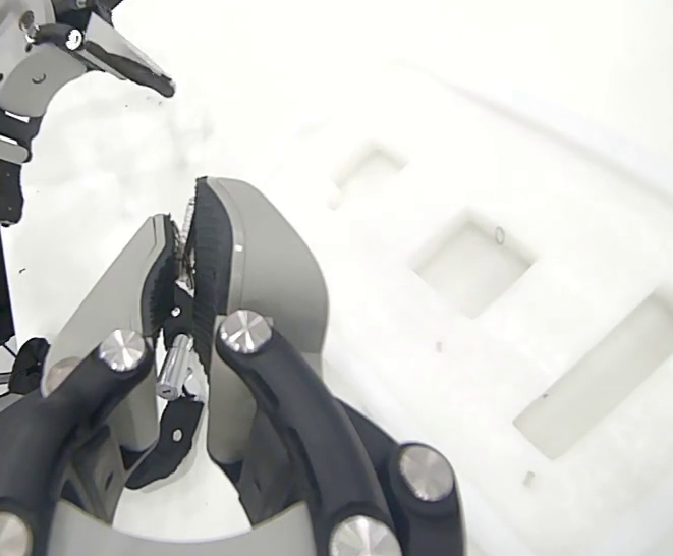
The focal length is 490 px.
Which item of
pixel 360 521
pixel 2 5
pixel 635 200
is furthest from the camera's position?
pixel 635 200

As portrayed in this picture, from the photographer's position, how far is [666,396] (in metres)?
0.276

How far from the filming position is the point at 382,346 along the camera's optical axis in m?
0.320

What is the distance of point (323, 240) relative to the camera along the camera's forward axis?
1.159 feet

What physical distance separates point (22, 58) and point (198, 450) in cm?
29.3

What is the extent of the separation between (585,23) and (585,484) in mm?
307

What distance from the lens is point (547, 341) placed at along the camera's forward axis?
29.9 centimetres

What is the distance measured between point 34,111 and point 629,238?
353 mm

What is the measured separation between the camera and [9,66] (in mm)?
229

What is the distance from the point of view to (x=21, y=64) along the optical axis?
229mm

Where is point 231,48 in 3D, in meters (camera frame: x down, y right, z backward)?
(-0.242, -0.109, -0.481)

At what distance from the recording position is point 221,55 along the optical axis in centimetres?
48.2

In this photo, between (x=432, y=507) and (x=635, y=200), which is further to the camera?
(x=635, y=200)

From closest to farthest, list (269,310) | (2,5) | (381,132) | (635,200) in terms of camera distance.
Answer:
(269,310) → (2,5) → (635,200) → (381,132)

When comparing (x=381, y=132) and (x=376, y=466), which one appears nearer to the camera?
(x=376, y=466)

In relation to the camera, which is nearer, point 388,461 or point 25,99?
point 388,461

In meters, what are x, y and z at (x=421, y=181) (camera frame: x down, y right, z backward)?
(-0.066, 0.054, -0.350)

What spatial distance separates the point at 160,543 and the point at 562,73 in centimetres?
39.8

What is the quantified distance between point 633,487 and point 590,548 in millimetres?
35

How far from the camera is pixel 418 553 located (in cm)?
7.1

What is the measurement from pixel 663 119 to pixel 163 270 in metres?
0.350

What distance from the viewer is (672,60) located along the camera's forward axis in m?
0.350

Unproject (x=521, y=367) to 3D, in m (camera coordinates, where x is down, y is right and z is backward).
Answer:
(0.047, 0.095, -0.298)
